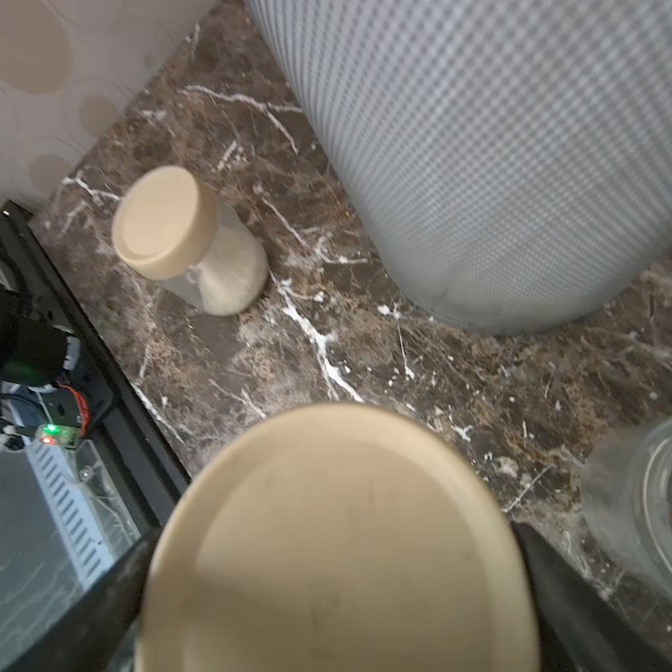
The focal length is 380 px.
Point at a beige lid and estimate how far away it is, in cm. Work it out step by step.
Position in the image: (339, 554)
Edges: (161, 537), (513, 537)
Size in pixels = 513 - 161 = 352 px
True size ≈ 7.2 cm
Distance = focal length * true size / size in pixels = 380 * 7.2 / 352 = 7.8 cm
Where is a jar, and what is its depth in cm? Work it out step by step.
Position in the image: (182, 239)
Edges: (160, 285), (224, 201)
Size in pixels = sqrt((224 - 160)^2 + (285 - 201)^2) = 106 px
True size ≈ 7.9 cm
Distance = focal length * true size / size in pixels = 380 * 7.9 / 106 = 28.3 cm
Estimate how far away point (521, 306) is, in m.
0.234
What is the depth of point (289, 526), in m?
0.079
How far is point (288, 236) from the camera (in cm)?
38.0
